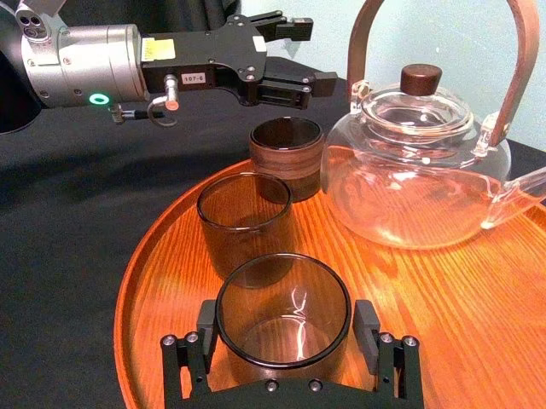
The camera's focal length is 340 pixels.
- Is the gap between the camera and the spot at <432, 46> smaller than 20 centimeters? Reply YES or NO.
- NO.
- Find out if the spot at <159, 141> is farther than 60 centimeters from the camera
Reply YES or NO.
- NO.
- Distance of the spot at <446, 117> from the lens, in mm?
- 235 millimeters.
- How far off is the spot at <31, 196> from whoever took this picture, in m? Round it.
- 0.38 meters.
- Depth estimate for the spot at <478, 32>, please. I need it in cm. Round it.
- 40 centimeters.
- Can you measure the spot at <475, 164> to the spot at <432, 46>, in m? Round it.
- 0.31 meters.
